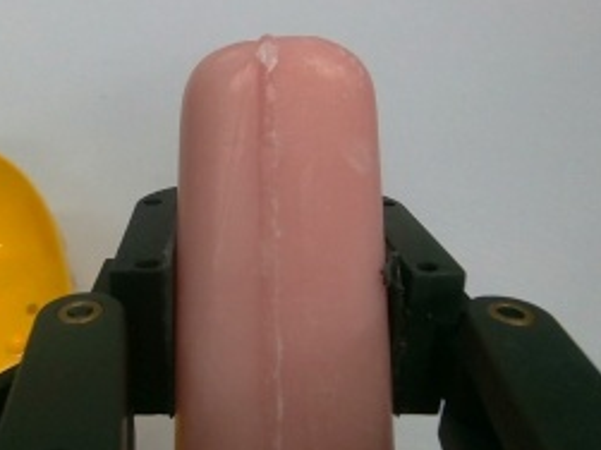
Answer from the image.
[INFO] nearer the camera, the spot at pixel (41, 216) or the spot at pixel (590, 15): spot at pixel (41, 216)
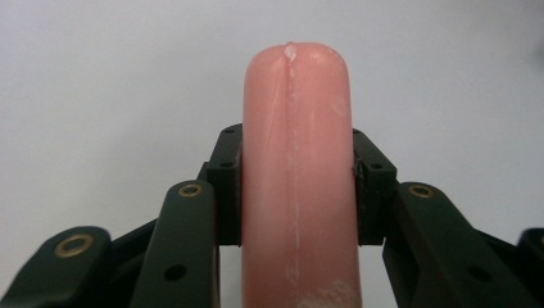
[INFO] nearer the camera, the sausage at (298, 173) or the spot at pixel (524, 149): sausage at (298, 173)
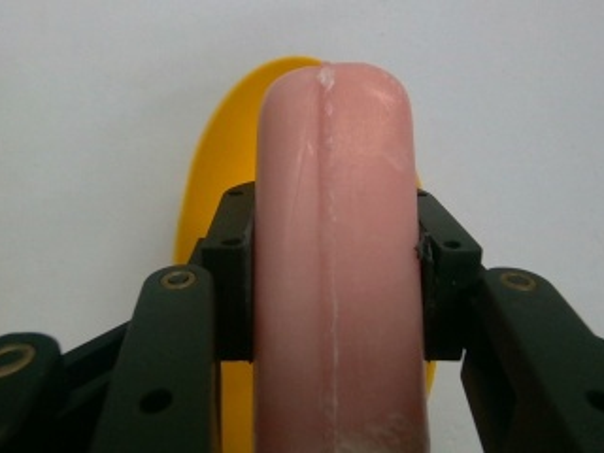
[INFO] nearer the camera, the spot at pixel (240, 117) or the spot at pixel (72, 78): spot at pixel (240, 117)
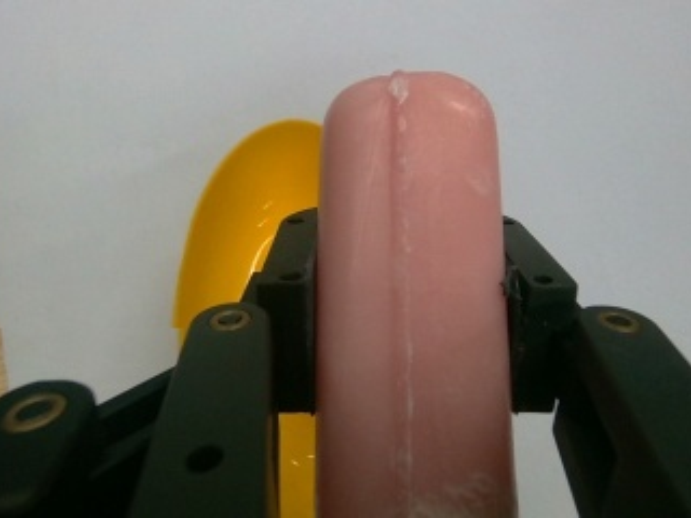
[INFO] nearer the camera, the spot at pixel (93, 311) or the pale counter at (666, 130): spot at pixel (93, 311)
